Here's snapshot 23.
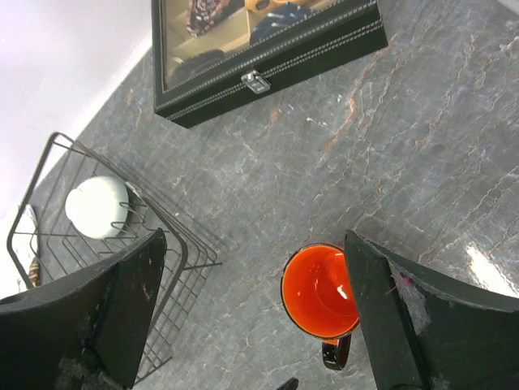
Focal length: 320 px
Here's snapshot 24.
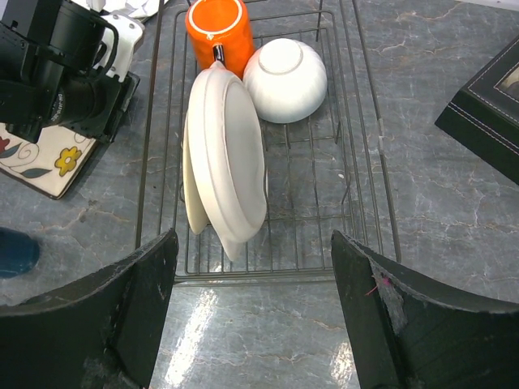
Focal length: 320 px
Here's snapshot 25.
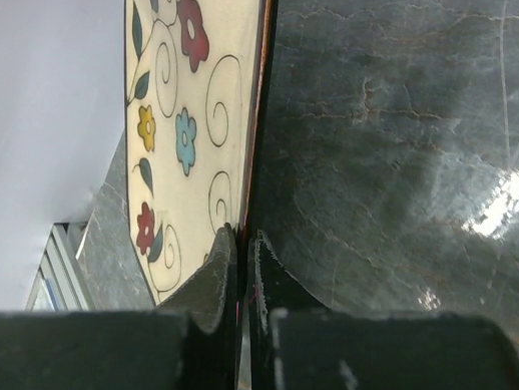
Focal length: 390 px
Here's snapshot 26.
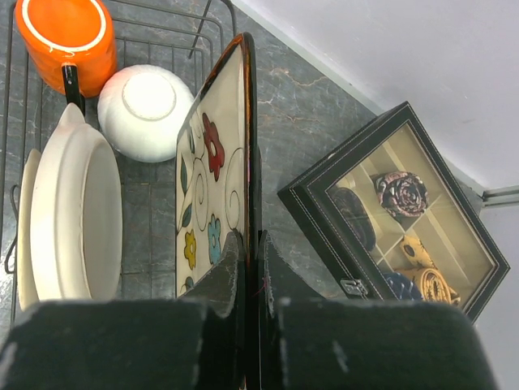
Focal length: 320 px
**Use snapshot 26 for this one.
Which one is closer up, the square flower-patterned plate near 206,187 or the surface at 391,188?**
the square flower-patterned plate near 206,187

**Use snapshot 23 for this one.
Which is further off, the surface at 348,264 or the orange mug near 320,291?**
the orange mug near 320,291

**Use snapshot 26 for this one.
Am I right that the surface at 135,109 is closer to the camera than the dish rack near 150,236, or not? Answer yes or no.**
yes

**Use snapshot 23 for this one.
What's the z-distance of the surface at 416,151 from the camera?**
35.8 cm

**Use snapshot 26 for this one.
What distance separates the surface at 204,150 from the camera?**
20.3 cm

